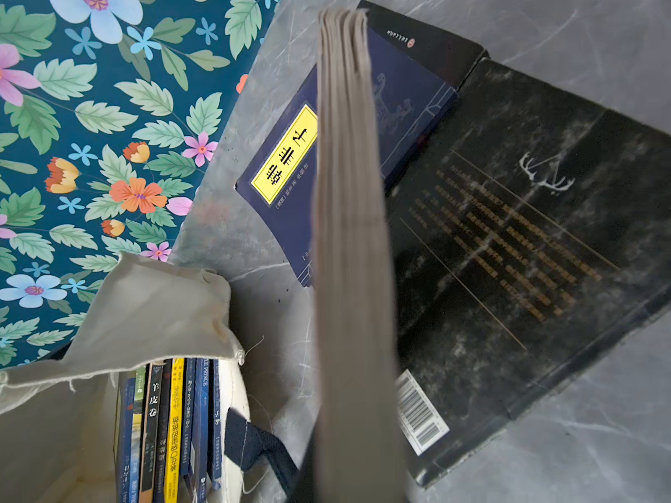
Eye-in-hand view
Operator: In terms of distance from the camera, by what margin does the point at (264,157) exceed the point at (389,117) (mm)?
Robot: 73mm
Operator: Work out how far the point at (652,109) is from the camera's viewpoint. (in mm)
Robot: 134mm
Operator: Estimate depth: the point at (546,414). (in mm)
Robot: 149mm
